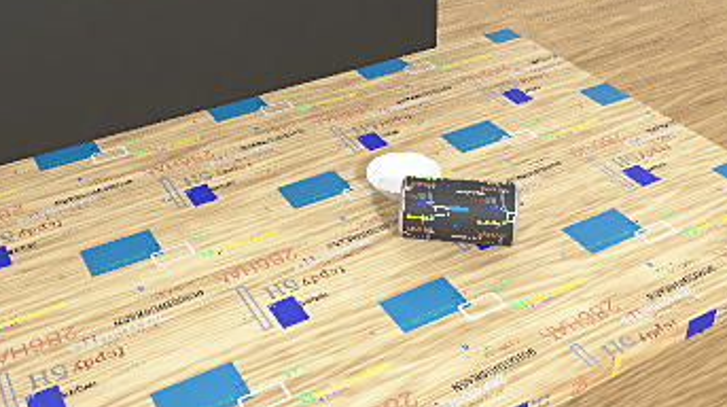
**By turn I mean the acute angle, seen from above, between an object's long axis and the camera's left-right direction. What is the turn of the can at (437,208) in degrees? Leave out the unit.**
8

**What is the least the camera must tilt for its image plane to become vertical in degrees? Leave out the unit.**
35

